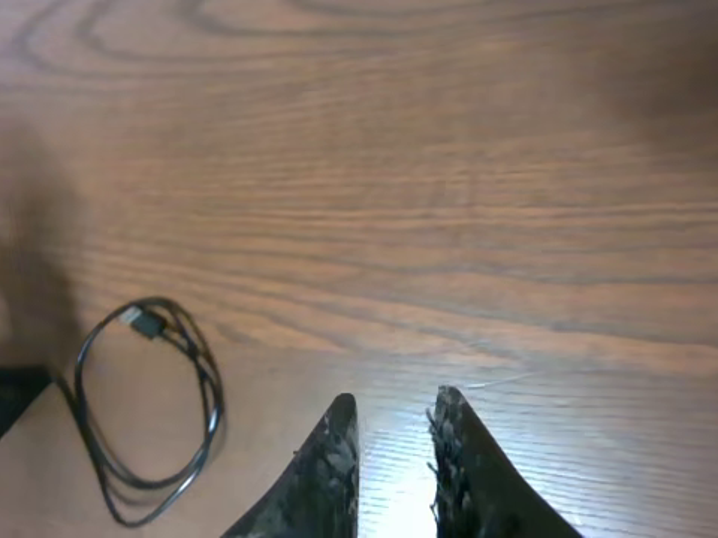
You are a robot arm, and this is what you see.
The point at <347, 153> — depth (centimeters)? 31.3 cm
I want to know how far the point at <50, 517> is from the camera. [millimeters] 415 mm
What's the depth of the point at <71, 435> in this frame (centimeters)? 40.8 cm
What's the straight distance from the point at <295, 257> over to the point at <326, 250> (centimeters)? 2.4 cm
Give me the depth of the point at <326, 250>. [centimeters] 31.7 cm
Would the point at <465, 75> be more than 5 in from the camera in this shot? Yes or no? Yes
